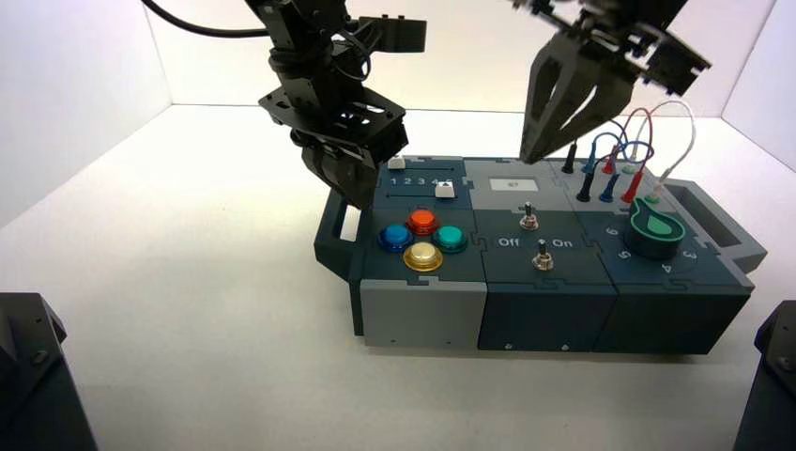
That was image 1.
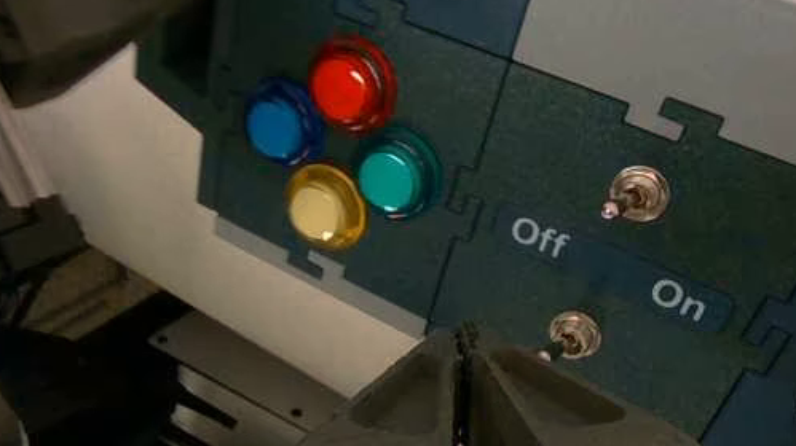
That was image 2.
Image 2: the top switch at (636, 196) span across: 17 mm
